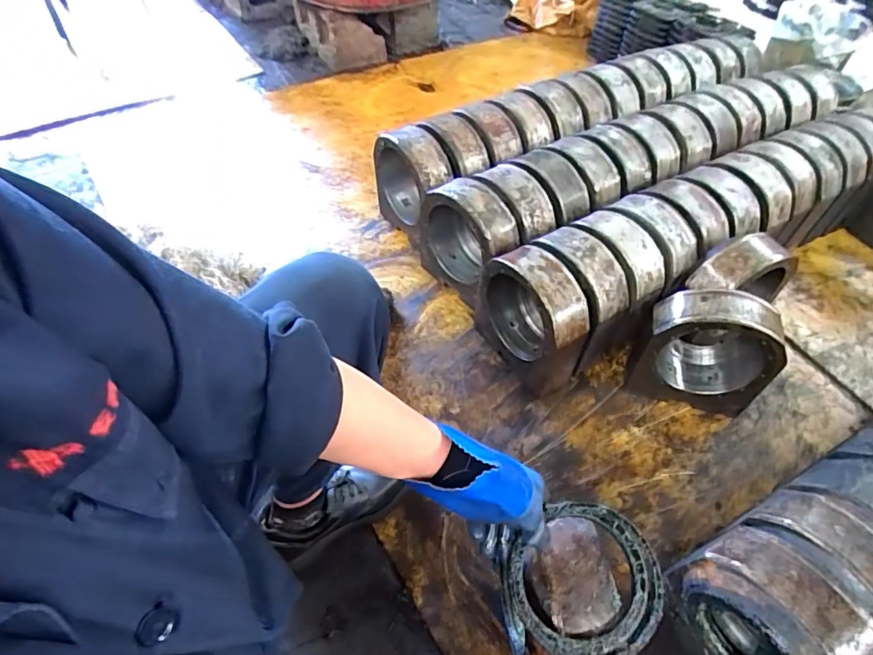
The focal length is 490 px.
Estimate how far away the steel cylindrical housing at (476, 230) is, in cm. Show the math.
Endpoints: (427, 195), (479, 279)
Physical span ≈ 20.7 cm
Span in pixels = √((479 − 427)² + (279 − 195)²) = 99 px
Depth = focal length × physical span ÷ span in pixels = 490 × 20.7 ÷ 99 = 102.5 cm
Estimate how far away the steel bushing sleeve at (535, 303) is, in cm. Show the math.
Endpoints: (507, 254), (553, 354)
Physical span ≈ 21.6 cm
Span in pixels = √((553 − 507)² + (354 − 254)²) = 110 px
Depth = focal length × physical span ÷ span in pixels = 490 × 21.6 ÷ 110 = 96.2 cm
